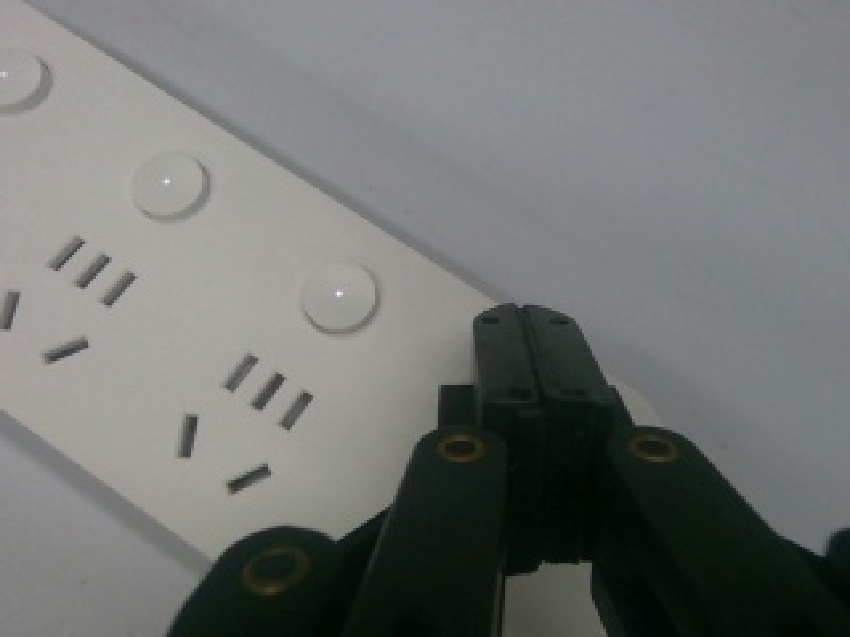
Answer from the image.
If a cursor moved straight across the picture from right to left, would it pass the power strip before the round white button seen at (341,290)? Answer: no
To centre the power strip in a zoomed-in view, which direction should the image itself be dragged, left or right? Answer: right
